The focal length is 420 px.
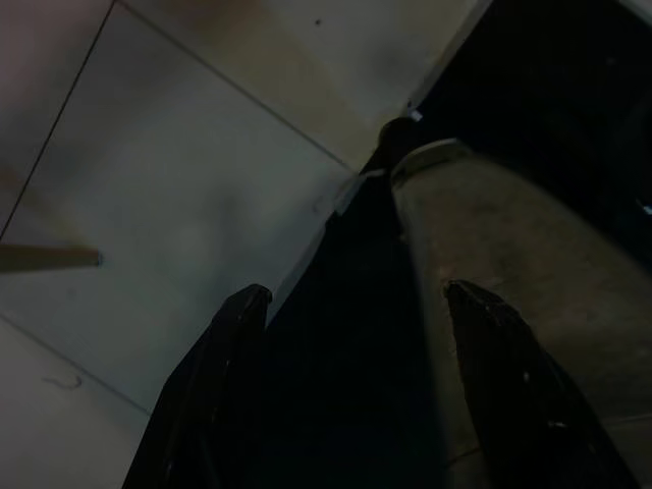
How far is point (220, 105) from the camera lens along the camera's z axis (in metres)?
0.662

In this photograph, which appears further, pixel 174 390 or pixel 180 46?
pixel 180 46

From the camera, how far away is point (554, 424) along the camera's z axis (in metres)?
0.068

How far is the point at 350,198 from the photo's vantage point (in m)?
0.683

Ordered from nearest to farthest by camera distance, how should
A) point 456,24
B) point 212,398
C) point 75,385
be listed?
1. point 212,398
2. point 456,24
3. point 75,385

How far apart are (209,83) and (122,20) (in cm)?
16.4

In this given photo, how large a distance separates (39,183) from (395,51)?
651 mm

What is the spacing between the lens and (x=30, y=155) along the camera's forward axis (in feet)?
2.370

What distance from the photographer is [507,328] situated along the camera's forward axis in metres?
0.084

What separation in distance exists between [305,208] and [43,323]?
1.834 feet

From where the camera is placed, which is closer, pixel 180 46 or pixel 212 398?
pixel 212 398

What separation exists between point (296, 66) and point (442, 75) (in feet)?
0.724

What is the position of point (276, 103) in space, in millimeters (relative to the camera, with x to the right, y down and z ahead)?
(-83, -219, 652)

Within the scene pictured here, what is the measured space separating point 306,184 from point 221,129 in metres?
0.163

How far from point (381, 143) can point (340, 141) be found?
6.4cm

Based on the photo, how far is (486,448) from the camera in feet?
0.287

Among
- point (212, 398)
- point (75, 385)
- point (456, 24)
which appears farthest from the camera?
point (75, 385)

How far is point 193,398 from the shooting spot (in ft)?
0.232

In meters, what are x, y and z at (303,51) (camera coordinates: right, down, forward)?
(-0.040, -0.293, 0.632)

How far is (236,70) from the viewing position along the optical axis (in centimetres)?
64.7

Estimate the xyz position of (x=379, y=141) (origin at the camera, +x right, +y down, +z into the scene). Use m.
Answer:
(0.079, -0.160, 0.651)

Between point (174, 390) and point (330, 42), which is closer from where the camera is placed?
point (174, 390)

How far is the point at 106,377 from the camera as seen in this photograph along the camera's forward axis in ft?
2.624
